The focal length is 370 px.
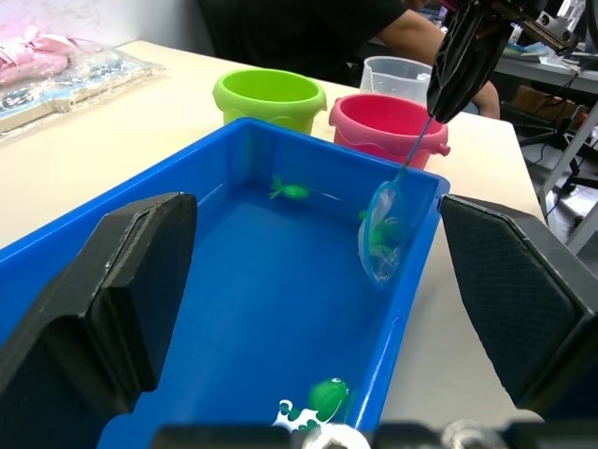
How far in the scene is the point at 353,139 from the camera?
0.310 m

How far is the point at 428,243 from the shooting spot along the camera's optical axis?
0.222 metres

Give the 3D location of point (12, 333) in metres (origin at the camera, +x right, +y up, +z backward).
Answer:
(-0.041, -0.016, -0.052)

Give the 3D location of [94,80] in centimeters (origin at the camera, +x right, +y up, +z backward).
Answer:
(-29.5, 20.9, -52.7)

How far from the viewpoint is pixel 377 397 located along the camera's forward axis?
142 mm

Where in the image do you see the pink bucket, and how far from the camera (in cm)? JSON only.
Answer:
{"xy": [389, 123], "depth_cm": 39.0}

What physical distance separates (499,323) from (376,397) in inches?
3.36

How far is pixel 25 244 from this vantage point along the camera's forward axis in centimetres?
19.3

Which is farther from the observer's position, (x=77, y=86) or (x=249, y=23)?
(x=249, y=23)

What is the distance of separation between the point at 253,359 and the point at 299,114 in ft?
0.714

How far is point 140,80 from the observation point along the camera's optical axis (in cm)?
59.8

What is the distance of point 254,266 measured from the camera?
0.297 metres

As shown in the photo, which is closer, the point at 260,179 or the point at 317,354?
the point at 317,354

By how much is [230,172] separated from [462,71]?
210mm

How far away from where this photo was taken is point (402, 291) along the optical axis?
19.2 cm

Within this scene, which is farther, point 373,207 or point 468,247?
point 373,207

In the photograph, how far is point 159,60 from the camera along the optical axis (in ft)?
2.352

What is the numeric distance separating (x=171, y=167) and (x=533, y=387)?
264mm
